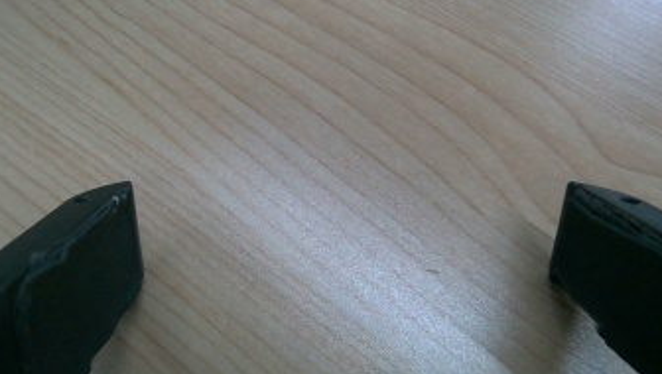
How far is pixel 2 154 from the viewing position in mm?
107

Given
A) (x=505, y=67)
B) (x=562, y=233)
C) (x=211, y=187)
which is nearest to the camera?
(x=562, y=233)

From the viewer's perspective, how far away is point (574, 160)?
114 mm

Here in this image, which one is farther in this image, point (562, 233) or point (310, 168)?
point (310, 168)

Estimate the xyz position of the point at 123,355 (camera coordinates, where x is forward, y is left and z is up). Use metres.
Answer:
(0.089, 0.044, -0.036)

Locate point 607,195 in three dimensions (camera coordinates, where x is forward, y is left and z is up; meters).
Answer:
(0.076, -0.047, -0.001)

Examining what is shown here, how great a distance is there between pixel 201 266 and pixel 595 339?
88 millimetres

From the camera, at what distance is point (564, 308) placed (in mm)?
98

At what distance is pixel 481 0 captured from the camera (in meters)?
0.137

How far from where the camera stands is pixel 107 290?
6.8 cm

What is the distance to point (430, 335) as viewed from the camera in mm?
94

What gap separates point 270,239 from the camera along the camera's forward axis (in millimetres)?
101

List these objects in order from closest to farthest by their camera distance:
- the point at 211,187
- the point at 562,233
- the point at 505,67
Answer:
the point at 562,233, the point at 211,187, the point at 505,67

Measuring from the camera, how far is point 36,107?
113mm

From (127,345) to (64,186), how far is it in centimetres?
4.4

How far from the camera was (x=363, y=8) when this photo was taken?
134 millimetres

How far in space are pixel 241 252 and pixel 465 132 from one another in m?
0.066

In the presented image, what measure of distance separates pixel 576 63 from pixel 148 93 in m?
0.124

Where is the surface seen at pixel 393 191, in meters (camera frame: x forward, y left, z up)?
(0.108, -0.015, -0.001)

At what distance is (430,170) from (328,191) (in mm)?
27

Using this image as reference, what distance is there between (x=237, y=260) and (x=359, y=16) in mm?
84

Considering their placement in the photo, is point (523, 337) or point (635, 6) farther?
point (635, 6)

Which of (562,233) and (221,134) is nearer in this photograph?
(562,233)
